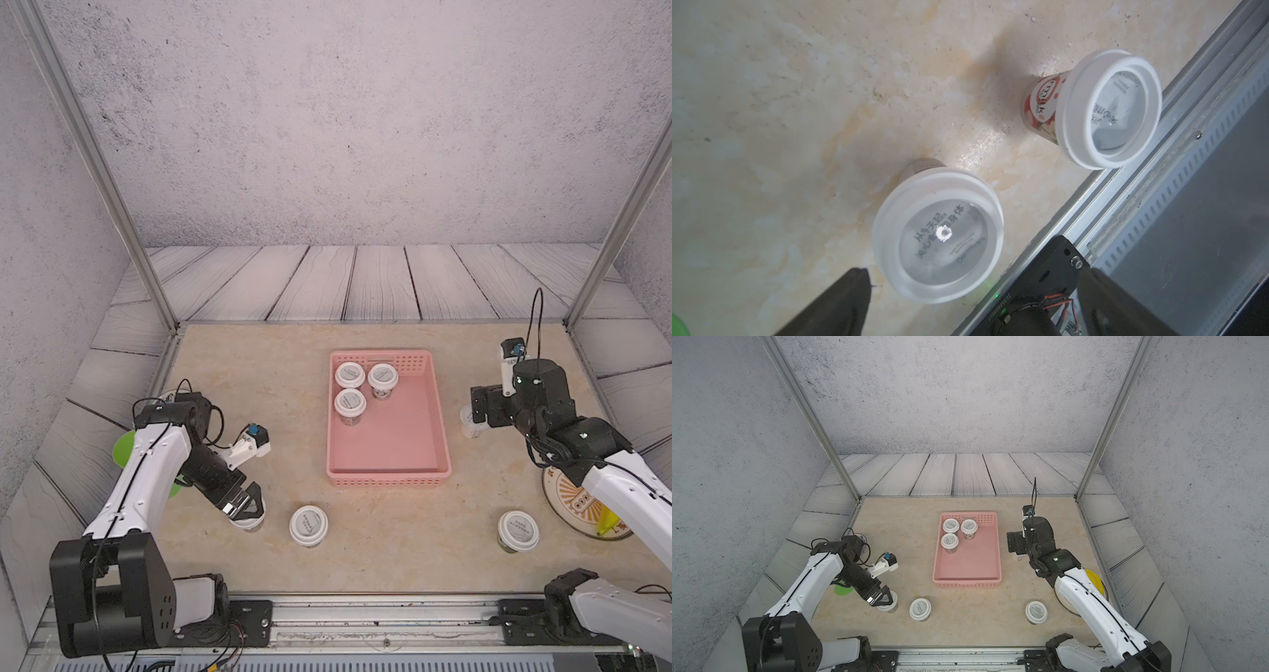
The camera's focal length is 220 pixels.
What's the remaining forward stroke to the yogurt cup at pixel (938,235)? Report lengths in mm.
About 25mm
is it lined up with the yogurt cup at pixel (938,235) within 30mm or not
Yes
